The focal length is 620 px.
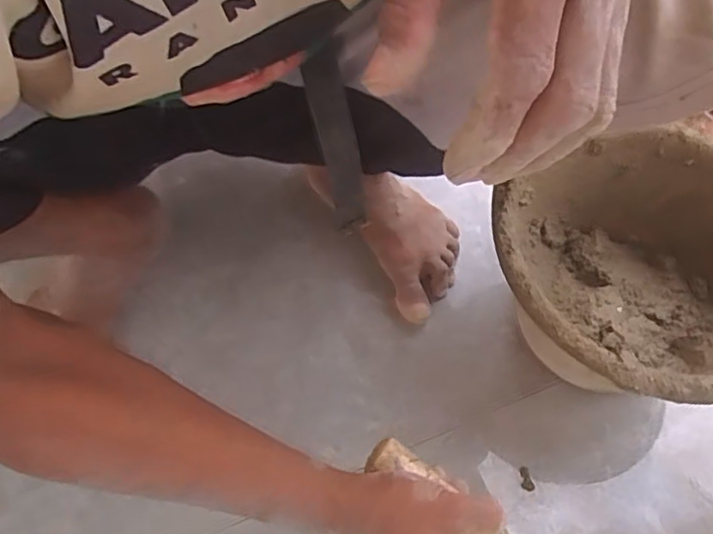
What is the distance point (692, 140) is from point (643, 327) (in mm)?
174

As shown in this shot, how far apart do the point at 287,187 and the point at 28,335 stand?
399 mm

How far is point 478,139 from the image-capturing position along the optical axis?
200 millimetres

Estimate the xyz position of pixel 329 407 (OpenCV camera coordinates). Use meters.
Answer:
(-0.024, 0.130, 0.584)

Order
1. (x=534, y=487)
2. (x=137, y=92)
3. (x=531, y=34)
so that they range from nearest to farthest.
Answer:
(x=531, y=34), (x=137, y=92), (x=534, y=487)

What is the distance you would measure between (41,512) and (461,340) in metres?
0.396

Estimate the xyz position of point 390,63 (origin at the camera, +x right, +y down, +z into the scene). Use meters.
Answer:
(0.012, -0.069, 0.210)

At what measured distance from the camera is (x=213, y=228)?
700 millimetres

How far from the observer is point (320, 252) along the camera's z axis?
67.2cm

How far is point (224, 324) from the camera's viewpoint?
628 mm

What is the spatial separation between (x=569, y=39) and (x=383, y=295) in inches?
18.24

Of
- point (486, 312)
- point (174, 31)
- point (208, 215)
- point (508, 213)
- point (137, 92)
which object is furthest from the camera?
point (208, 215)

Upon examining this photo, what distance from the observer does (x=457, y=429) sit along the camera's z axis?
0.574 metres

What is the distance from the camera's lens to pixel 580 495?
1.798ft

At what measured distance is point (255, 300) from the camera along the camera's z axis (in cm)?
64.5

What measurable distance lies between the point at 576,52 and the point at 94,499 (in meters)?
0.527

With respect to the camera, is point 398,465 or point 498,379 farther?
point 498,379

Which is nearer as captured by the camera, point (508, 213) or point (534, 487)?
point (508, 213)

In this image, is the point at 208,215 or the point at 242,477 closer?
the point at 242,477

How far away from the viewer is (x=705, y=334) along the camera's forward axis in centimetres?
53.8

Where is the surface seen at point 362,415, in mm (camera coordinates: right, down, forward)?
(6, 136, 579)

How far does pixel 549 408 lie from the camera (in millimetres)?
584

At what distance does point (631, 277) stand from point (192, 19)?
1.614 ft
